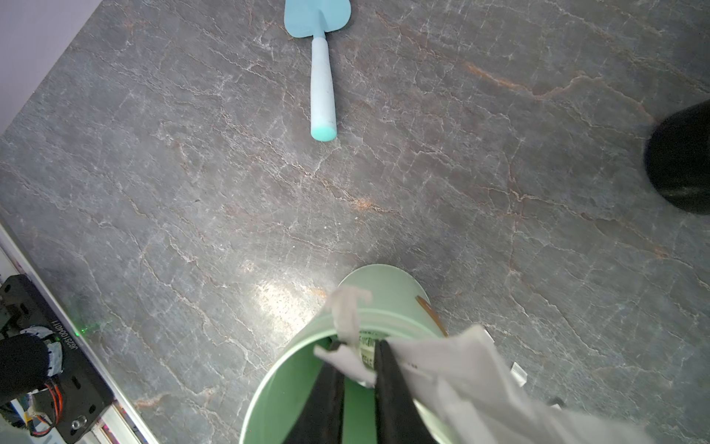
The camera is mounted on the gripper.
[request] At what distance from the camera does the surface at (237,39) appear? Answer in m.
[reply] 0.286 meters
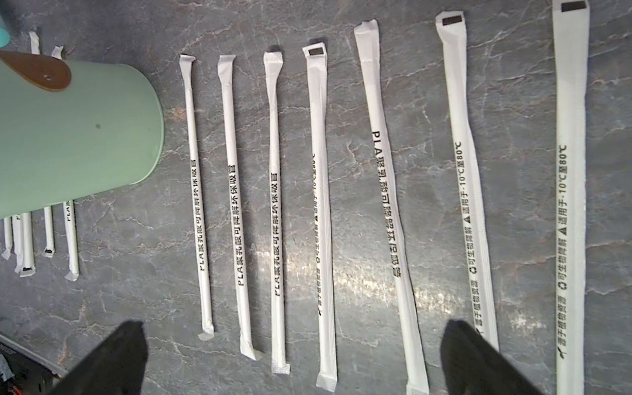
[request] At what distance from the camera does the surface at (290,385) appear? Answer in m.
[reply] 0.297 meters
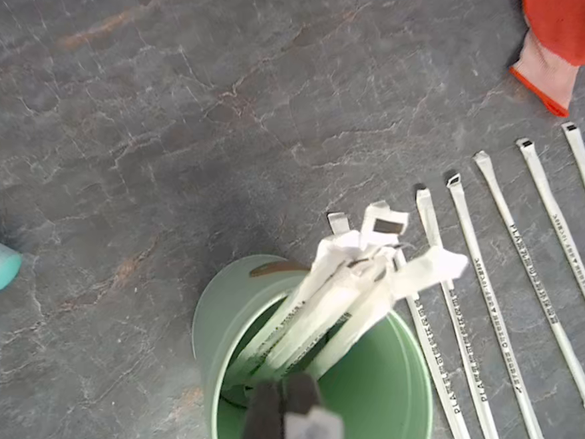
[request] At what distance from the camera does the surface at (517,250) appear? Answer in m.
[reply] 0.426 meters
